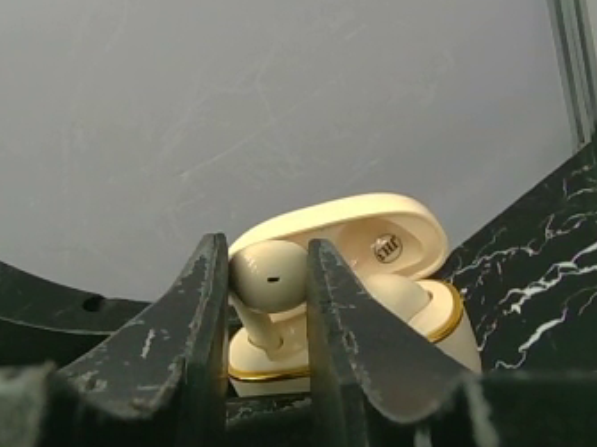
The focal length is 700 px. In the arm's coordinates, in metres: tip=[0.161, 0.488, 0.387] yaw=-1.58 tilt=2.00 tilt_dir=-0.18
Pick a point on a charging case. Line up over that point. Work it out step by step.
Charging case: at (384, 232)
Going straight down, the gripper lands at: (269, 255)
Offset right in the image ≈ 0.024 m
Offset up in the image ≈ 0.003 m
Image right, in the arm's axes = (cos(yaw), sin(yaw)) = (cos(-1.58), sin(-1.58)) = (-0.009, -1.000)
Image up, in the arm's axes = (-sin(yaw), cos(yaw)) = (1.000, -0.009)
Move = offset right × image right + offset up × image up = 0.024 × (-0.009, -1.000) + 0.003 × (1.000, -0.009) = (0.003, -0.024) m
Target = tip + move = (0.161, 0.488) + (0.003, -0.024) = (0.164, 0.464) m
Distance to move = √(0.003² + (-0.024)²) = 0.024 m
Lined up to begin with (within 0.02 m)? 0.024 ≥ 0.02, so no
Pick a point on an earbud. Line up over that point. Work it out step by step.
Earbud: at (268, 271)
Going straight down, the gripper lands at: (269, 255)
Offset right in the image ≈ 0.000 m
Offset up in the image ≈ -0.010 m
Image right, in the arm's axes = (cos(yaw), sin(yaw)) = (cos(-1.58), sin(-1.58)) = (-0.009, -1.000)
Image up, in the arm's axes = (-sin(yaw), cos(yaw)) = (1.000, -0.009)
Move = offset right × image right + offset up × image up = 0.000 × (-0.009, -1.000) + (-0.010) × (1.000, -0.009) = (-0.010, 0.000) m
Target = tip + move = (0.161, 0.488) + (-0.010, 0.000) = (0.151, 0.488) m
Distance to move = √((-0.010)² + 0.000²) = 0.010 m
Lined up to begin with (within 0.02 m)? 0.010 < 0.02, so yes
